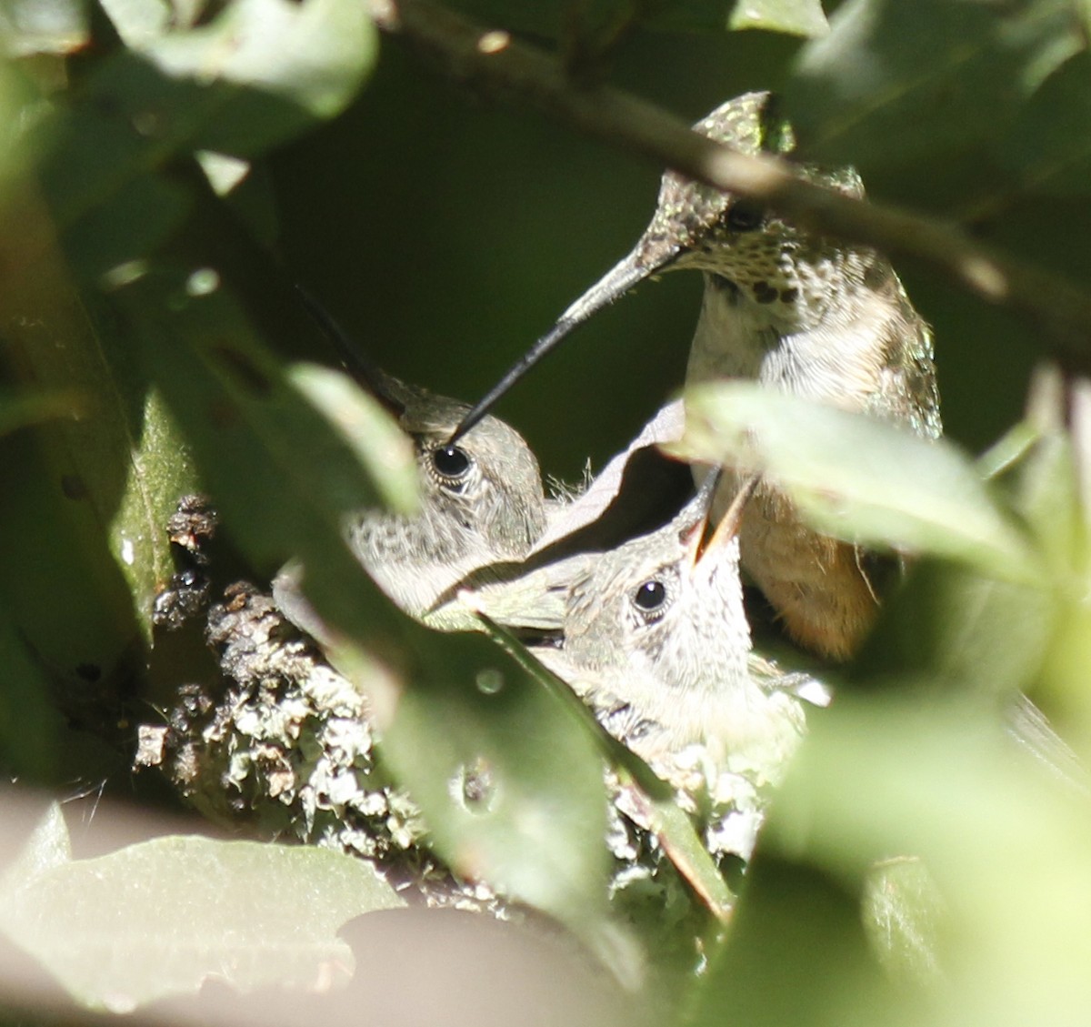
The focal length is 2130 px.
- the out-of-focus leaf located at [404, 670] span: 5 centimetres
